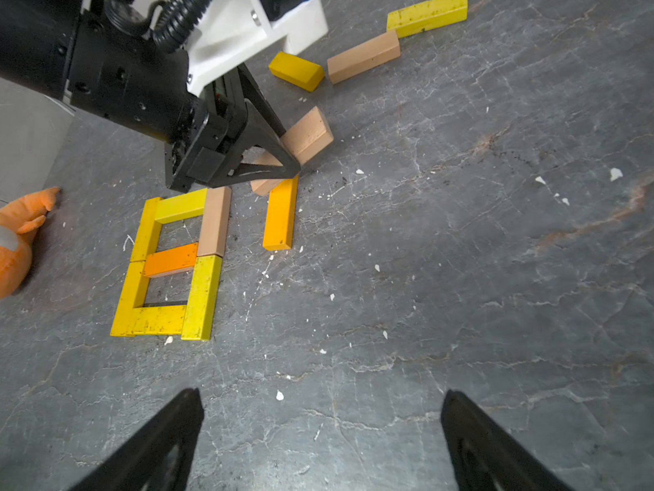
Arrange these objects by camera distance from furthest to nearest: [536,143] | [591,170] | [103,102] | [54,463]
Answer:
[54,463]
[536,143]
[591,170]
[103,102]

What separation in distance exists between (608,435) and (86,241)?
0.659m

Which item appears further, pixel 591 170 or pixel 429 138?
pixel 429 138

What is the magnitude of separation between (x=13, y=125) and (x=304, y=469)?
35.56 inches

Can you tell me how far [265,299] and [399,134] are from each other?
0.731ft

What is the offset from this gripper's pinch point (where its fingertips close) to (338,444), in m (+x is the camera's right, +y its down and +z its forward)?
(0.009, 0.101, 0.130)

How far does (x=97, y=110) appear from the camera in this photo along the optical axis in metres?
0.156

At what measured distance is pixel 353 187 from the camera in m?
0.300

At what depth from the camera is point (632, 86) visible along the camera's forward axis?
0.775 feet

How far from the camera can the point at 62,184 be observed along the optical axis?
22.10 inches

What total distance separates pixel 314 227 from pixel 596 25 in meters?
0.328

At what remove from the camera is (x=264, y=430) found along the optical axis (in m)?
0.250

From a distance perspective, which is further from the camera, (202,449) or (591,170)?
(202,449)

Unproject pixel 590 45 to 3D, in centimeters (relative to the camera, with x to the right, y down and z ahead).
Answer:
(24.9, -17.6, 26.1)

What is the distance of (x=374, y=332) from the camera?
244mm

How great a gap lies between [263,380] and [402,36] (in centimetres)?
40.7

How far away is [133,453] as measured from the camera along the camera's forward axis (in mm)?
66

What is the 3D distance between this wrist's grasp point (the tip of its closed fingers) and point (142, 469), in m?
0.053

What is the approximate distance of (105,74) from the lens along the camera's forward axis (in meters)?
0.144

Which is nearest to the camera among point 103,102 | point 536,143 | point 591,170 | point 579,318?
point 103,102

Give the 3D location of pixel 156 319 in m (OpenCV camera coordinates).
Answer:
(-0.201, 0.081, 0.322)

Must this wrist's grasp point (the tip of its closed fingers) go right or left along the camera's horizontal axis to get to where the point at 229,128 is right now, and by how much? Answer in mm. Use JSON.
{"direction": "left", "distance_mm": 66}

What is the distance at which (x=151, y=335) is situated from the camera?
33.6 cm

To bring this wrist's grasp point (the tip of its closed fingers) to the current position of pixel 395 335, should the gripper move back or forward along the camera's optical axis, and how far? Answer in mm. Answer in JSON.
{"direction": "forward", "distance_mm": 142}

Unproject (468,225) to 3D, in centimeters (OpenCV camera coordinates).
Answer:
(12.6, -1.7, 24.6)

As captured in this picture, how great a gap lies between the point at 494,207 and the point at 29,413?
0.619m

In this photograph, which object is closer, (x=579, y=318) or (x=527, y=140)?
(x=579, y=318)
